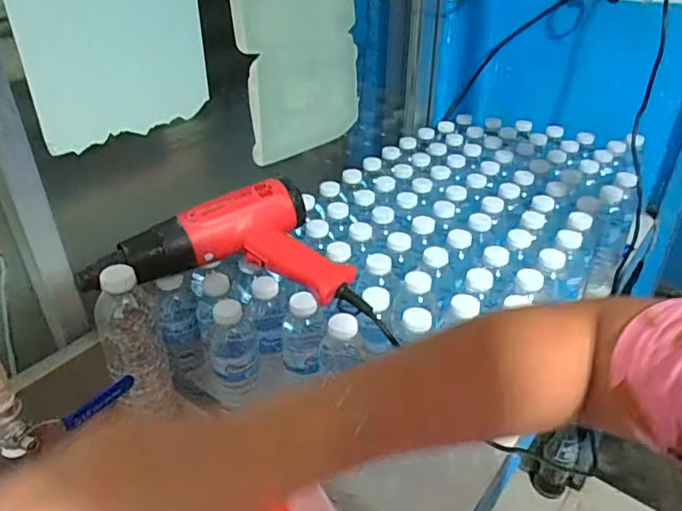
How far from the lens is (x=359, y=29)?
1127 millimetres

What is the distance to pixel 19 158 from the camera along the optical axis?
0.51 meters

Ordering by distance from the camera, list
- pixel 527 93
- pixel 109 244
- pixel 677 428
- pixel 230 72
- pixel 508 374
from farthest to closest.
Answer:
pixel 527 93 → pixel 230 72 → pixel 109 244 → pixel 508 374 → pixel 677 428

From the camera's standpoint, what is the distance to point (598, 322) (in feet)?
1.04

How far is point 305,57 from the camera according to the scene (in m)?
0.79

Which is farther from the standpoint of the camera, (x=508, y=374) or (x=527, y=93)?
(x=527, y=93)

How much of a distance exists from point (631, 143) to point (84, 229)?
941mm

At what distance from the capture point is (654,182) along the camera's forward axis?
3.499 ft

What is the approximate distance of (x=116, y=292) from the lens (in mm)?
528

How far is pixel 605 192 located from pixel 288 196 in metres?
0.51

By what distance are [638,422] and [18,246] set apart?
56.5 cm

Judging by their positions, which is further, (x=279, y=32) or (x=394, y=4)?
(x=394, y=4)

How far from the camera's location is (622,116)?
1.24 meters

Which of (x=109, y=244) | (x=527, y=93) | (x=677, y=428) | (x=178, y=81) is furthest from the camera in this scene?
(x=527, y=93)

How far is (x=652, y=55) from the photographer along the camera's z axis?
1.09 metres

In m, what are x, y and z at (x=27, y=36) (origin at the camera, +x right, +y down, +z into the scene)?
(-0.287, -0.201, 0.502)

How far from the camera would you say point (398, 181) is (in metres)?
0.88

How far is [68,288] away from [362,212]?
1.397 ft

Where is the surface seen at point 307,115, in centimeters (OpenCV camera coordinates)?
(-5.0, -20.9, 81.7)

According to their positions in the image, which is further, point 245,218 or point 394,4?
point 394,4

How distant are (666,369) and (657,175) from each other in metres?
0.93

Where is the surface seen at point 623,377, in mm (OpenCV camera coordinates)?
(152, 66, 293)

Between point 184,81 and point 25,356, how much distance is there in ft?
1.20
